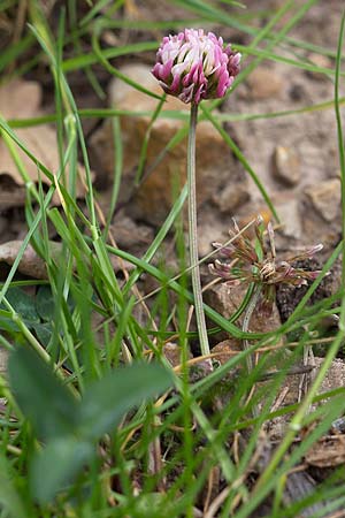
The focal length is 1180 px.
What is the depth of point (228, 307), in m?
0.309
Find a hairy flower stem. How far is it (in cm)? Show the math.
Location: (194, 231)
Endpoints: (192, 105), (204, 353)
Size in the image = sqrt((204 - 192)^2 + (353 - 105)^2) = 248 px
Actual size ≈ 5.9 cm
Depth = focal length * actual size / size in the image = 1180 * 5.9 / 248 = 28.1 cm
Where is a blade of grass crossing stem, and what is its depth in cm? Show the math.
Location: (185, 295)
Endpoints: (107, 245), (262, 337)
Size in the image = sqrt((262 - 107)^2 + (337 - 245)^2) = 180 px
Actual size ≈ 4.3 cm
Depth = focal length * actual size / size in the image = 1180 * 4.3 / 180 = 28.2 cm
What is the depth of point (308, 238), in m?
0.369
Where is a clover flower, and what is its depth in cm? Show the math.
Location: (261, 263)
Endpoints: (213, 245), (319, 273)
Size in the image = sqrt((319 - 213)^2 + (273 - 245)^2) = 110 px
Actual size ≈ 2.6 cm
Depth = focal length * actual size / size in the image = 1180 * 2.6 / 110 = 27.9 cm
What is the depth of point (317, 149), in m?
0.408
